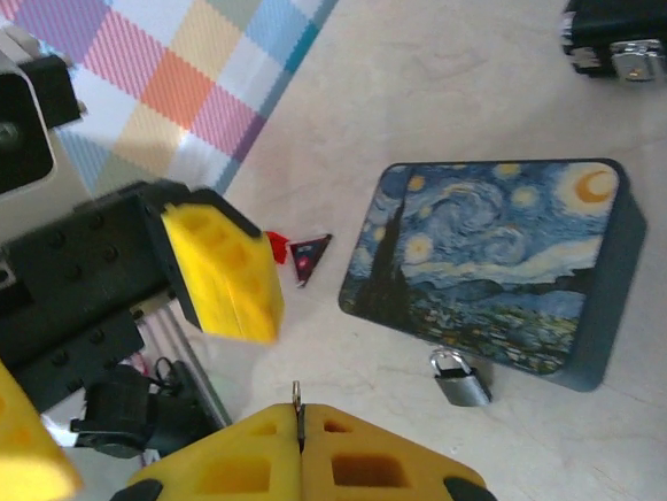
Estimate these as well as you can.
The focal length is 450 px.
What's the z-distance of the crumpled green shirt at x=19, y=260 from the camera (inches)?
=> can't see any crumpled green shirt
camera to the padlock distance pls
I need it in inches.
=> around 12.4 inches
Give a pixel on a pale table, and its distance along the optical axis in inches.
=> x=449, y=76, 18.1 inches
Give the pixel coordinates of the starry box.
=> x=495, y=266
